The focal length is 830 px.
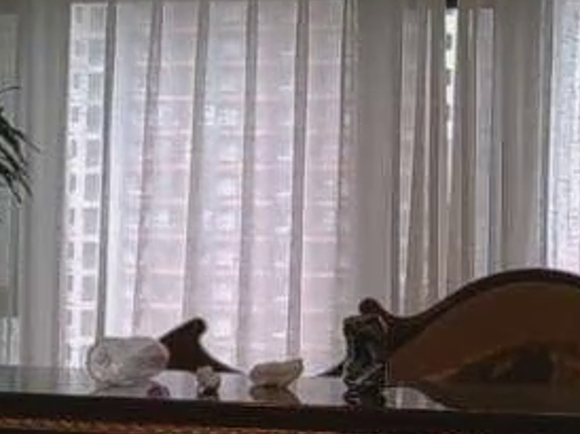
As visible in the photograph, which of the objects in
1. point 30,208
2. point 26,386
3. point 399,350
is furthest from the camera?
point 30,208

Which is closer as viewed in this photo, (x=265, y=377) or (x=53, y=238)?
(x=265, y=377)

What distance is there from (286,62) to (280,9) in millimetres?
209

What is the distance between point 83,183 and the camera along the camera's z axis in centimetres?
331.7

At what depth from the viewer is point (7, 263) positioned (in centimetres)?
334.1

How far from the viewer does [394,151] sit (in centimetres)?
318.4

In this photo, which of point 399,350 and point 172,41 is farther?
point 172,41

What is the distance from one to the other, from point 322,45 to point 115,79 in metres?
0.82

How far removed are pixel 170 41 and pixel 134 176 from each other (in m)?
0.55

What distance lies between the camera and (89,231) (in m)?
3.29

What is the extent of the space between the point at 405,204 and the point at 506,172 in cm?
40.0

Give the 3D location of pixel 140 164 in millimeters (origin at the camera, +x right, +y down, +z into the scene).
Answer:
(-579, -199, 3294)

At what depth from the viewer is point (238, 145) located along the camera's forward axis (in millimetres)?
3256

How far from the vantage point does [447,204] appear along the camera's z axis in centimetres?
313.4

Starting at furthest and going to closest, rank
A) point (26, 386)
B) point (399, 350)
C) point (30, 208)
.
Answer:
point (30, 208) > point (399, 350) > point (26, 386)

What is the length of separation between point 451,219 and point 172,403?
7.683 ft

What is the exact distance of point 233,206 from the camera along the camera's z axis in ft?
10.58

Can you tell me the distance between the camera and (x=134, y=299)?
126.93 inches

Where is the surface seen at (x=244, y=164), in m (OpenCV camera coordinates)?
(-0.173, -0.197, 3.243)

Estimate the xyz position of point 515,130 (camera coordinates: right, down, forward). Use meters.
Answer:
(0.852, -0.323, 3.158)

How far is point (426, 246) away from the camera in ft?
10.23

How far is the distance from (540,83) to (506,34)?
227 millimetres
